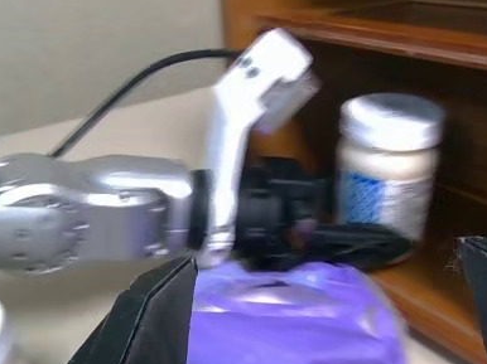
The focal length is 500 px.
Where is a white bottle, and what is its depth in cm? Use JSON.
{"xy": [390, 129], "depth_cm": 23.5}
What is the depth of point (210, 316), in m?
0.20
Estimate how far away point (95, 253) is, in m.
0.23
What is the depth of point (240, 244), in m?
0.25
